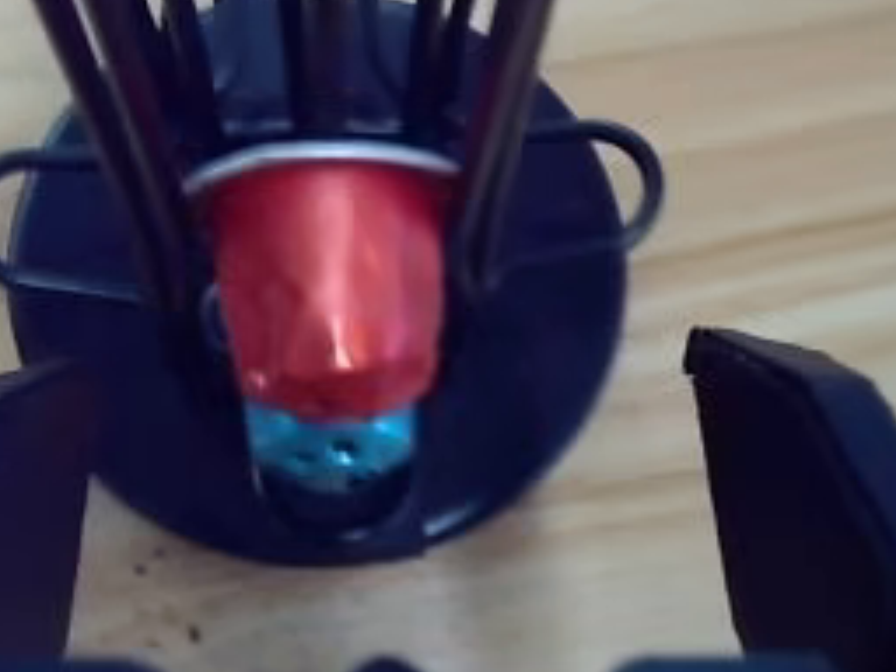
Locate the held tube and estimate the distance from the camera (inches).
I can't see the held tube here.
